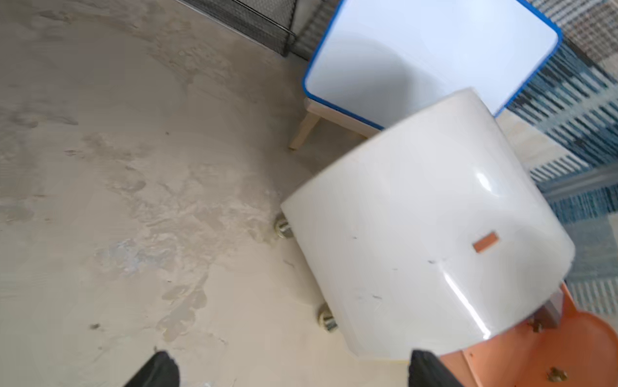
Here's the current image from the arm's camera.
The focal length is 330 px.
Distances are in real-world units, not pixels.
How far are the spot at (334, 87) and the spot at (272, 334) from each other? ~30.2 centimetres
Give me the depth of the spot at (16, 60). ~34.4 centimetres
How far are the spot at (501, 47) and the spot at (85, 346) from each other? ~56.1 centimetres
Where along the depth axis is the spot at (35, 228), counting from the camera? ~30.8 centimetres
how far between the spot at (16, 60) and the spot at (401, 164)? ~41.9 centimetres
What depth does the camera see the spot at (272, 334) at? ~39.1 centimetres
